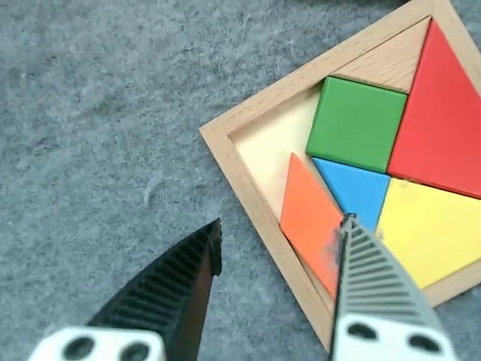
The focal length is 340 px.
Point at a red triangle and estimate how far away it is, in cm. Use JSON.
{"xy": [437, 150], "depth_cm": 14.5}
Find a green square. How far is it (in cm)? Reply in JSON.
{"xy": [358, 116], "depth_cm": 14.6}
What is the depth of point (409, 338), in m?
0.07
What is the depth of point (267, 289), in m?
0.16
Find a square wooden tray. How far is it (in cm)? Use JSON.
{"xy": [251, 141], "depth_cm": 15.8}
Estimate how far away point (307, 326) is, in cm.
16.0
